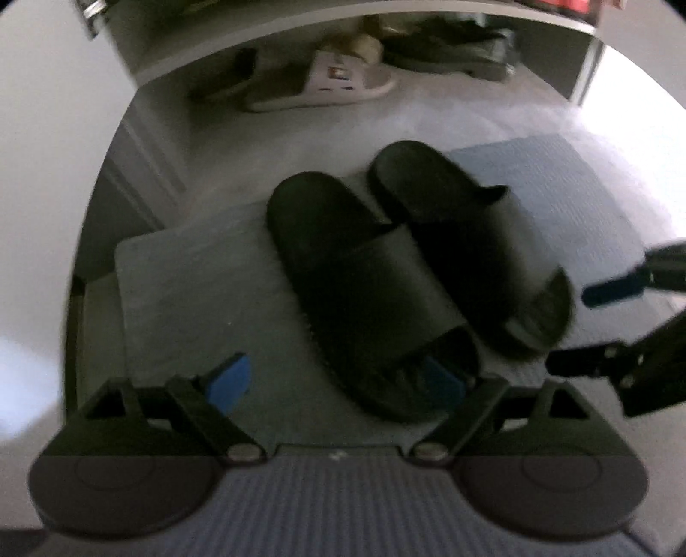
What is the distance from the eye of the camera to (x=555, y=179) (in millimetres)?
365

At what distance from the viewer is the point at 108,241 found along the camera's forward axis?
0.963 ft

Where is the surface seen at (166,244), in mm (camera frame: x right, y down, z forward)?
(-218, -46, 338)

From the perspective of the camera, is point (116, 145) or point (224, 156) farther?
point (224, 156)

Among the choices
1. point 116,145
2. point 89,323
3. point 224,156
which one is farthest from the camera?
point 224,156

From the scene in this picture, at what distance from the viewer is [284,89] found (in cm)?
45.4

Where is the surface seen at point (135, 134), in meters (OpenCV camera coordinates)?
(-0.238, -0.167, 0.268)

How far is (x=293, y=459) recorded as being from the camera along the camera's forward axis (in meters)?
0.057

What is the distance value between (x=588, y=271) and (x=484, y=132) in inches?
9.95

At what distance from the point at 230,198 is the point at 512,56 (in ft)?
2.041

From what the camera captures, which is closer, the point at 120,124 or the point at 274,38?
the point at 120,124

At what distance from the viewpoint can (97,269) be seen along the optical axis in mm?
315

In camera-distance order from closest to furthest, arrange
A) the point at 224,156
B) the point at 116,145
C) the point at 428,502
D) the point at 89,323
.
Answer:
the point at 428,502, the point at 116,145, the point at 89,323, the point at 224,156

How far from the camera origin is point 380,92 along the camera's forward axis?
0.448 metres

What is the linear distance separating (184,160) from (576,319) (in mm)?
569

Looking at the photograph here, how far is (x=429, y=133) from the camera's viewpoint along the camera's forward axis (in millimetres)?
409

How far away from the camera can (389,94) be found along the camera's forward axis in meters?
0.463

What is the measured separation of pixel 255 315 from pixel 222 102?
17.53 inches

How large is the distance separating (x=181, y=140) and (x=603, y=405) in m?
0.673

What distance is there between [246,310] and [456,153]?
0.332 m

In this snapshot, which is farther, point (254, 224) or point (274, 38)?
point (274, 38)

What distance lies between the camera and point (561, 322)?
24.8 cm

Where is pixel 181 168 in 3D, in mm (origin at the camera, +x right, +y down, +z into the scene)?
(-238, -165, 390)
